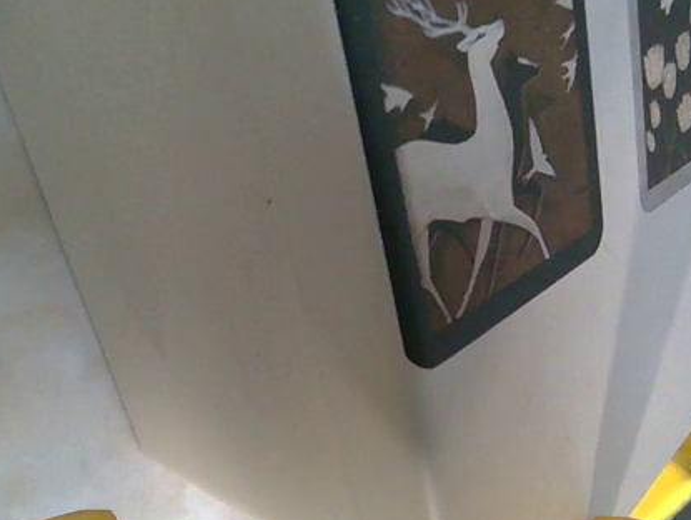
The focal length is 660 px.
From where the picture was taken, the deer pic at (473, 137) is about 67mm away.
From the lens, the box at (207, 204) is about 78mm away.
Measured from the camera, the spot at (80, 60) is 87mm away.
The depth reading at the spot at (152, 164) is 83mm.
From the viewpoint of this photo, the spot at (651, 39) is 92mm away.
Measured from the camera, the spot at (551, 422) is 81mm away.
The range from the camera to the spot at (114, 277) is 107mm.
